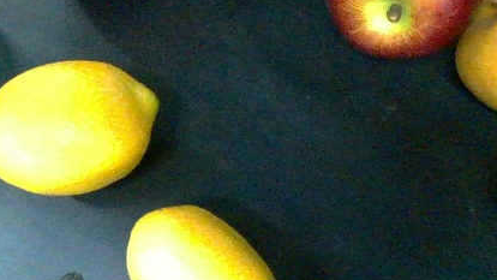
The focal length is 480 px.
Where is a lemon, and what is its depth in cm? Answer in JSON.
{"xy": [64, 130], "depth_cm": 21.5}
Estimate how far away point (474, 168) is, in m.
0.26
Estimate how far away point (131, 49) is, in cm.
29.4
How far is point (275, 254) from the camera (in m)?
0.25
